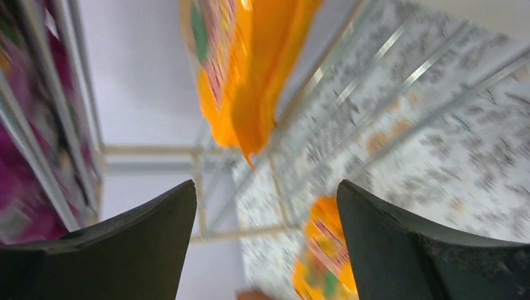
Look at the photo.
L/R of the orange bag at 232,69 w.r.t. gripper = left
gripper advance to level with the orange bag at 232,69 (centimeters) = 5
